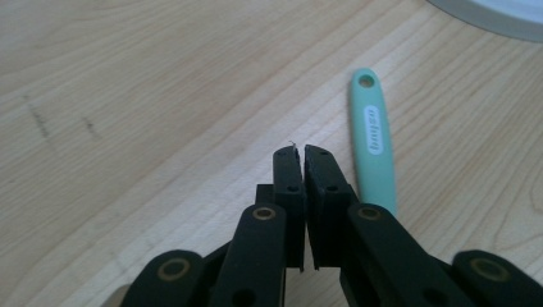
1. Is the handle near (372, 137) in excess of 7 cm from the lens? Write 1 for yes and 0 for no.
1
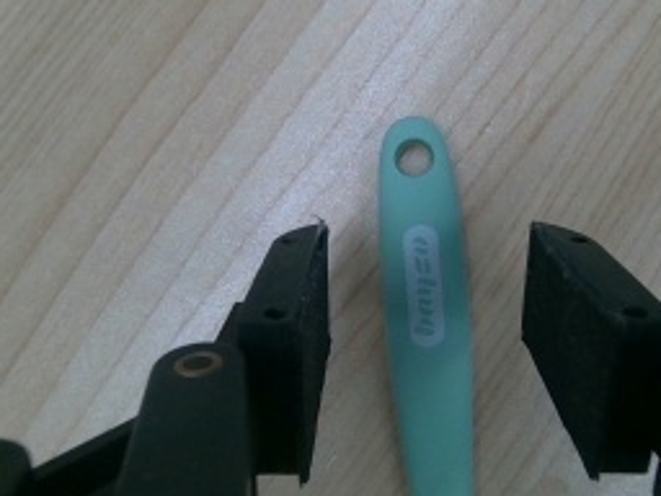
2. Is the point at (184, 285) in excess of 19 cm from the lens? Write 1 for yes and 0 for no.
0
